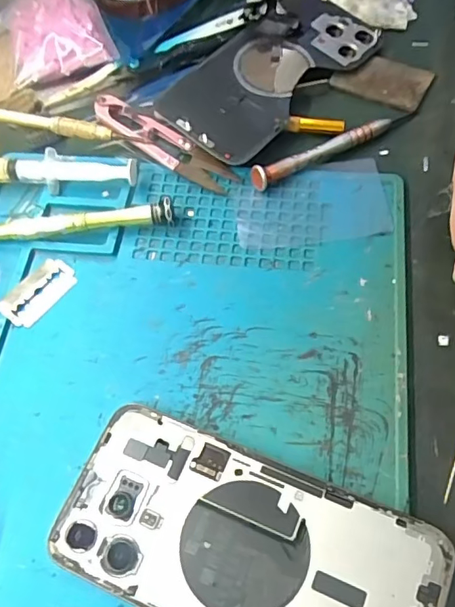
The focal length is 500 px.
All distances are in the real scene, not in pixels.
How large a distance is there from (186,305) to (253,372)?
5.2 centimetres

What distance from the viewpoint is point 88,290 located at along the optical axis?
27.7 cm

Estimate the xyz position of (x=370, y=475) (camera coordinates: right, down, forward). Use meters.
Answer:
(0.065, 0.078, 0.217)

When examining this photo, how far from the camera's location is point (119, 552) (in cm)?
20.3

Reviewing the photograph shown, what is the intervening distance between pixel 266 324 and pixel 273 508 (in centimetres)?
9.2

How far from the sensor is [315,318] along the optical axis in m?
0.26

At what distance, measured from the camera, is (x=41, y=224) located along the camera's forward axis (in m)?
0.28

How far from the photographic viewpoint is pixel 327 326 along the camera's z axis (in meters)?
0.25

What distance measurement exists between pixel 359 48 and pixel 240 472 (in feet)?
0.93

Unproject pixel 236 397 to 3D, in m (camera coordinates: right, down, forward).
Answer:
(0.004, 0.047, 0.240)

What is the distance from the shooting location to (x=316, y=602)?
0.19 metres

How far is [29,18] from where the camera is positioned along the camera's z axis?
0.37 m

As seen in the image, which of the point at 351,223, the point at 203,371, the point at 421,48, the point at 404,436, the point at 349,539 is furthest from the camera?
the point at 421,48

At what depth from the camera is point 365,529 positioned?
0.20 m

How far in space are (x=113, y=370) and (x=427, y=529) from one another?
16.2 cm

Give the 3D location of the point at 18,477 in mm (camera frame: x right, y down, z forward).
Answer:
(-98, 83, 229)

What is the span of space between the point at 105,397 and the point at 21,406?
0.138 ft

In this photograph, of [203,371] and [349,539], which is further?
[203,371]

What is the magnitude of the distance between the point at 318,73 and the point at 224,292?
0.536 ft

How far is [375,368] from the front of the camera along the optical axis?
241mm

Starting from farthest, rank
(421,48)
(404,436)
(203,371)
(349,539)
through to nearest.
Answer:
(421,48)
(203,371)
(404,436)
(349,539)

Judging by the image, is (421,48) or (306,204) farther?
(421,48)

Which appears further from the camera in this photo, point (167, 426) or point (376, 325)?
point (376, 325)
